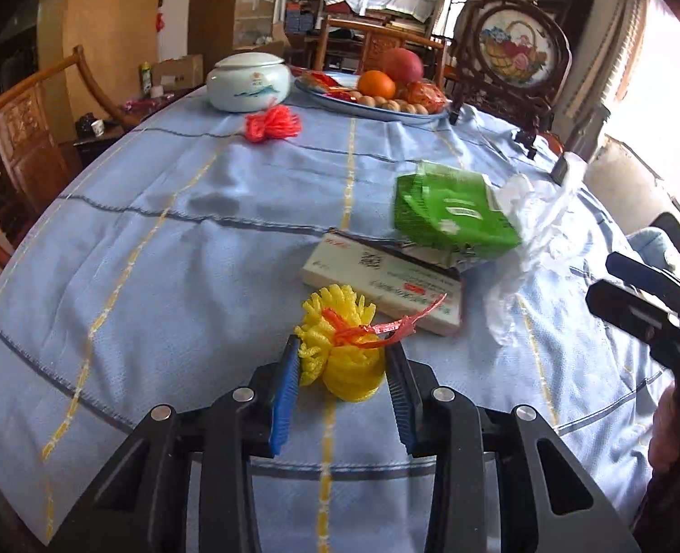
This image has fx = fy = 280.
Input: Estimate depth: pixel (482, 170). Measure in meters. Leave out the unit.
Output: 0.356
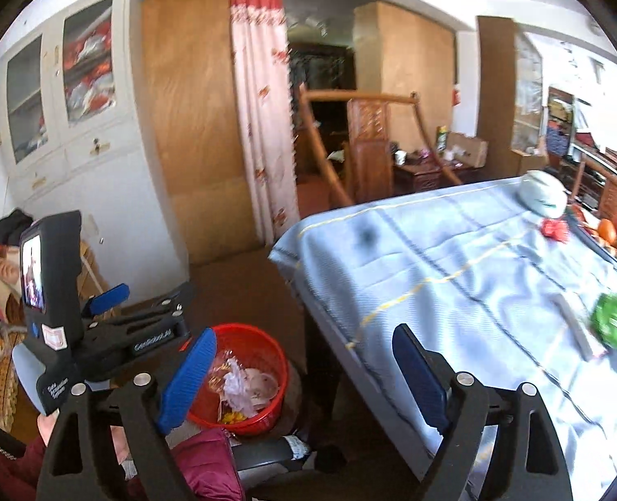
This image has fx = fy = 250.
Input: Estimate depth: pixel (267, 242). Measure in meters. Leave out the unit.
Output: 1.842
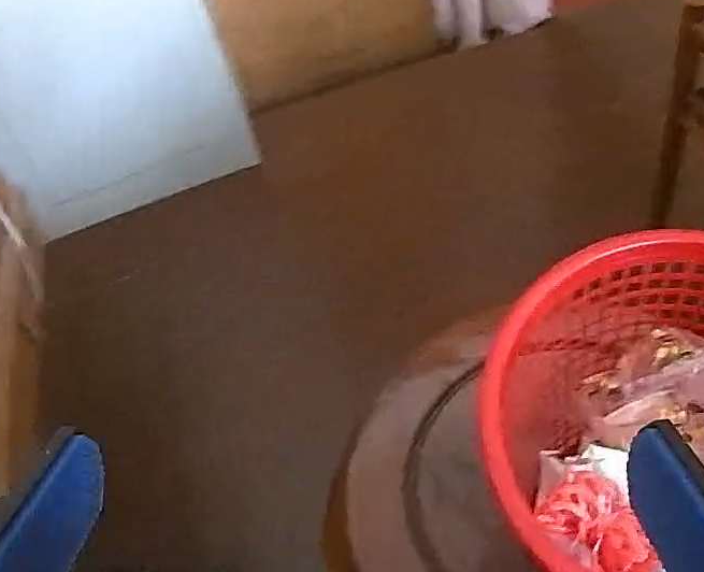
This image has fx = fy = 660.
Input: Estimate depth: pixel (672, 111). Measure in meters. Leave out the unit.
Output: 0.812
